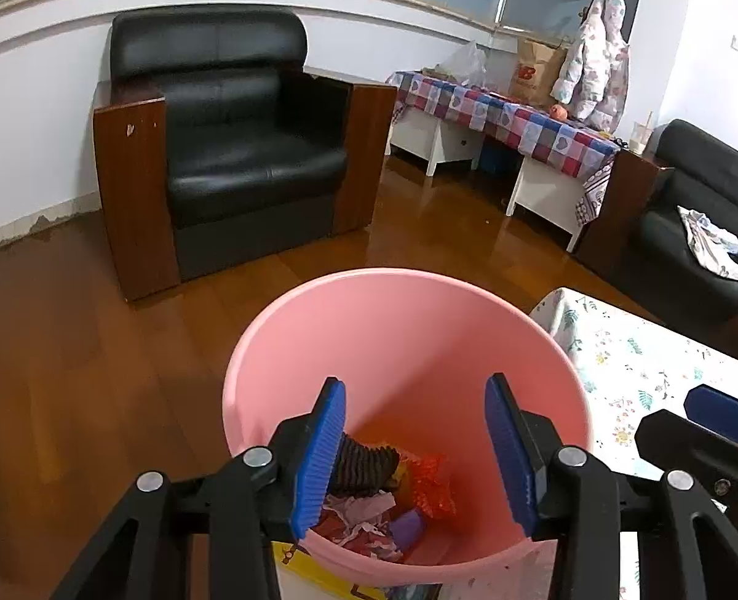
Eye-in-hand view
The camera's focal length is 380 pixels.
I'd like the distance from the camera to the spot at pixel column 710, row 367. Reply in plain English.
0.291m.

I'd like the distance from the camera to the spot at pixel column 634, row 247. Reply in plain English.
1.200m.

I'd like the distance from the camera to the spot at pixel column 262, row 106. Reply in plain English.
1.240m.

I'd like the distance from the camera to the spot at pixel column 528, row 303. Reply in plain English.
1.197m.

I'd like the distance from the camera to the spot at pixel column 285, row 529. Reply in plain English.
0.066m.

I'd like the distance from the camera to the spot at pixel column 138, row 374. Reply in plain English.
0.769m.

